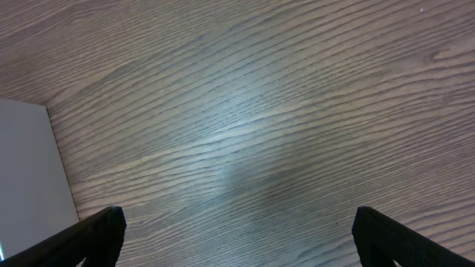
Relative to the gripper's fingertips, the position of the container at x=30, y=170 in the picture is higher.
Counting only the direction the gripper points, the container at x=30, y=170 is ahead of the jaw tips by 14.2 centimetres.
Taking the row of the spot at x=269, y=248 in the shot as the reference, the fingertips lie above it.
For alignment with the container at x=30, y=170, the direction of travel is left.
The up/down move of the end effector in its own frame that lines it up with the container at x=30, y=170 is 7.2 centimetres down.
